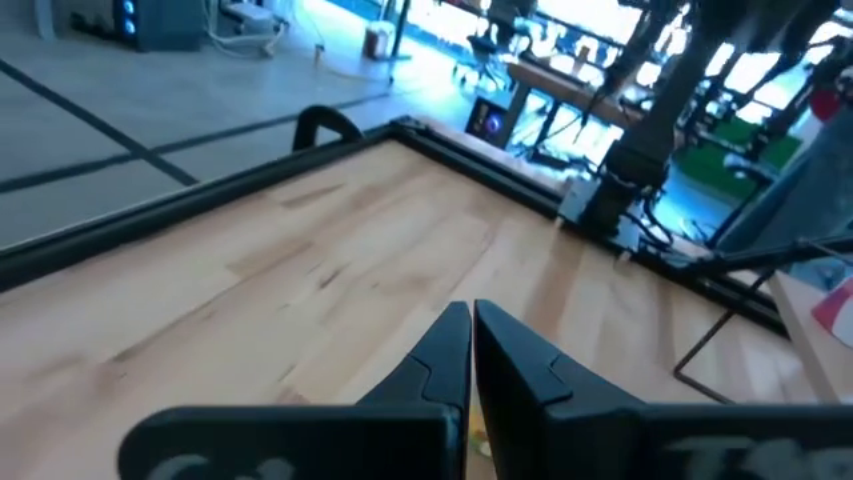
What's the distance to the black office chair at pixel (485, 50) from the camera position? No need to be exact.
~168 in
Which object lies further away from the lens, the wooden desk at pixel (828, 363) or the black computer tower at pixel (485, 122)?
the black computer tower
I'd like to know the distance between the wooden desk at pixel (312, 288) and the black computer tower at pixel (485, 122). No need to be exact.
~101 in
